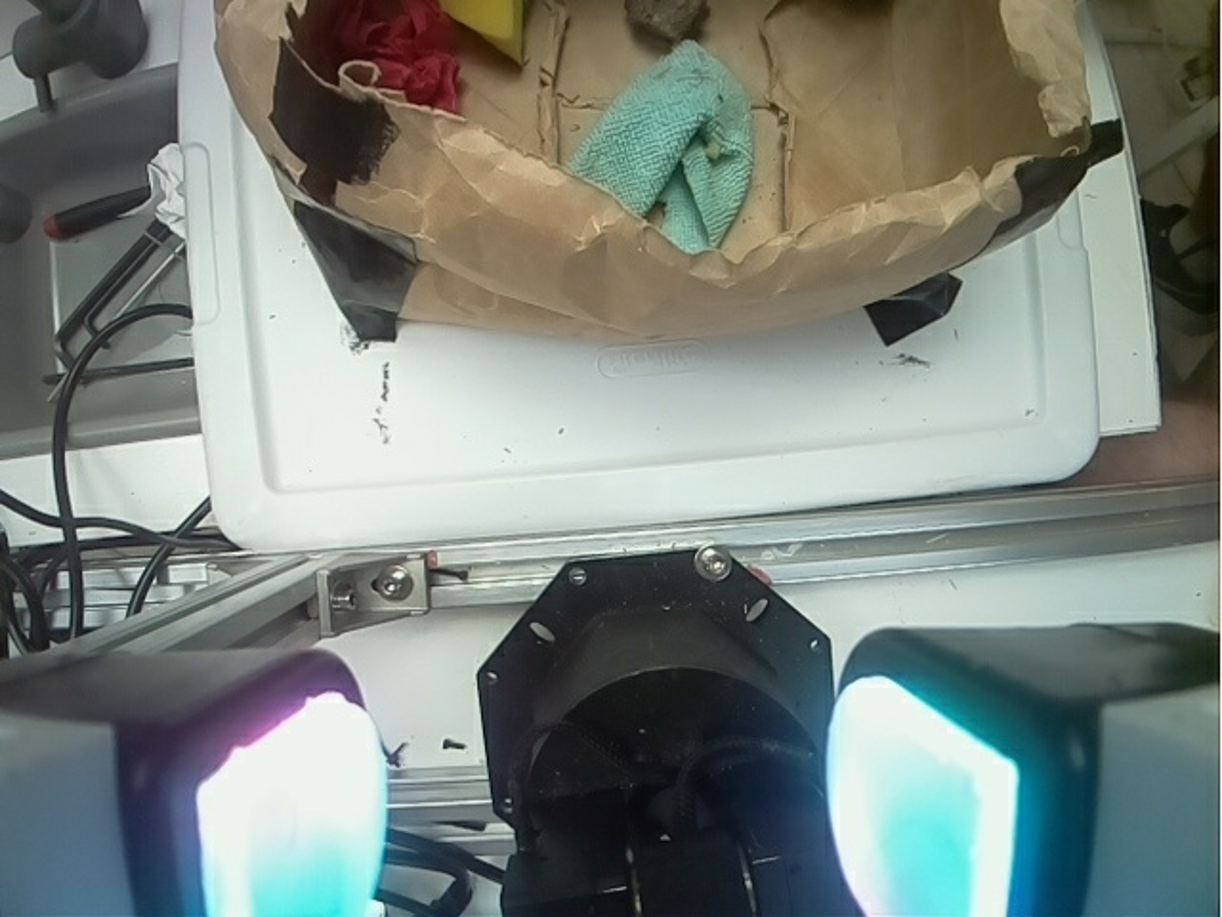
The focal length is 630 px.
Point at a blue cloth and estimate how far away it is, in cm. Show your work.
Pixel: (678, 144)
Edge pixels: (618, 96), (748, 188)
Size in the image = √((748 - 618)² + (188 - 96)²) = 159 px
Actual size ≈ 6.8 cm
Depth = focal length · actual size / size in the image = 630 · 6.8 / 159 = 26.9 cm
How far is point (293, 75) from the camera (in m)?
0.16
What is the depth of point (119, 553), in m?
0.33
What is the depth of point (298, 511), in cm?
29.7
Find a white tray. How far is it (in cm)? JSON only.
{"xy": [631, 423], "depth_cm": 28.9}
